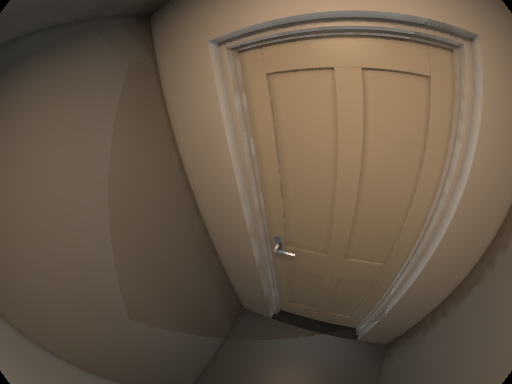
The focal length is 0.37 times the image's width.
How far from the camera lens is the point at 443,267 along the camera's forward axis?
1.546 ft

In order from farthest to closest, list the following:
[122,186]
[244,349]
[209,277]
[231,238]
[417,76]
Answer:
[244,349], [209,277], [231,238], [122,186], [417,76]

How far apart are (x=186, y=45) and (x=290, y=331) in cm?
207.5

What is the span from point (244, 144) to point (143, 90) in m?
0.488

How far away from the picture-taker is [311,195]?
2.576 ft

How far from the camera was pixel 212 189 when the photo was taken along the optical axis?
0.859 meters

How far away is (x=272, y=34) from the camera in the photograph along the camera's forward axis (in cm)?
43.7

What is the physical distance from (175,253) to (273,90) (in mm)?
872

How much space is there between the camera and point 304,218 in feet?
2.852

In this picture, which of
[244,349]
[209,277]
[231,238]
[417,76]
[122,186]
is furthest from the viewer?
[244,349]

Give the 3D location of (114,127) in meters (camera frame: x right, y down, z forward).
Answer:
(-0.518, -0.236, 0.525)

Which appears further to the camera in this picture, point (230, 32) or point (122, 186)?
point (122, 186)

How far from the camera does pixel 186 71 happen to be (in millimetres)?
579

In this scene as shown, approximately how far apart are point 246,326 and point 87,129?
6.151ft

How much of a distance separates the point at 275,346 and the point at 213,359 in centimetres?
57.4

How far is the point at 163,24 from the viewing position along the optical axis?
0.486m

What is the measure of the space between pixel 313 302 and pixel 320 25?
1642mm

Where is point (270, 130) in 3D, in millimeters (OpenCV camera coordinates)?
(56, -237, 699)

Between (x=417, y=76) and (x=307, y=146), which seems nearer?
(x=417, y=76)

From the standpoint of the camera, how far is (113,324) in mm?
516

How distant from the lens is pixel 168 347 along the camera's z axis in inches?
31.16

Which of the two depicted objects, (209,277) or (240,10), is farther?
(209,277)

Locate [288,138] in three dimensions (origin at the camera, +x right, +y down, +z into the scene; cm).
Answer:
(12.5, -20.6, 69.8)
